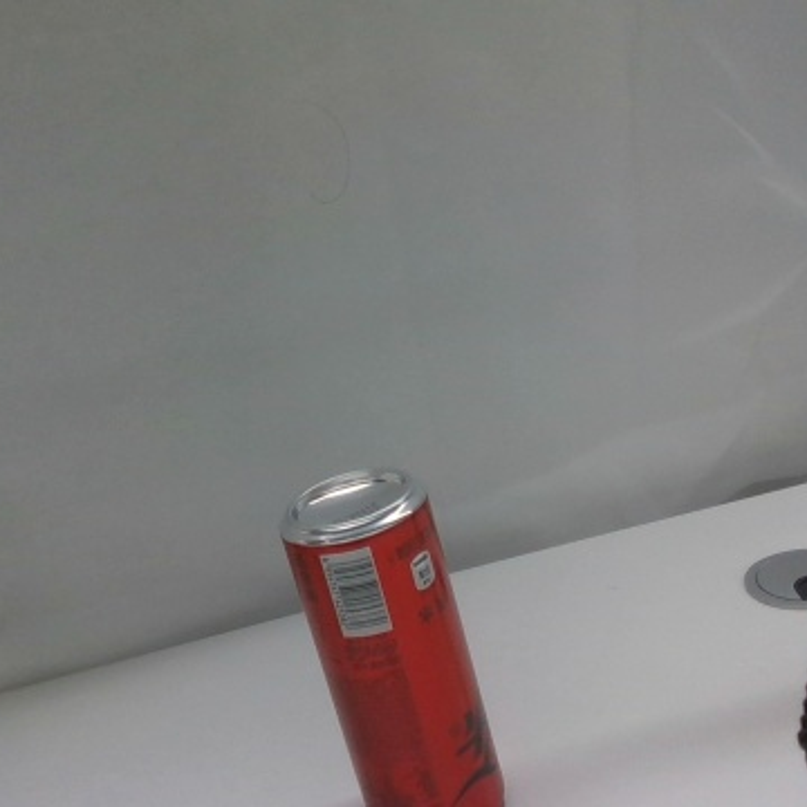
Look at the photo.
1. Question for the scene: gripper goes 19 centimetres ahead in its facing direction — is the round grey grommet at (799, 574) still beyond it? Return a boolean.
true
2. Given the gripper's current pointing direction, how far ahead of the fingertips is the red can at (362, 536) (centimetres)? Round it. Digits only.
20
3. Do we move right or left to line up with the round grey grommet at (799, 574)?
right
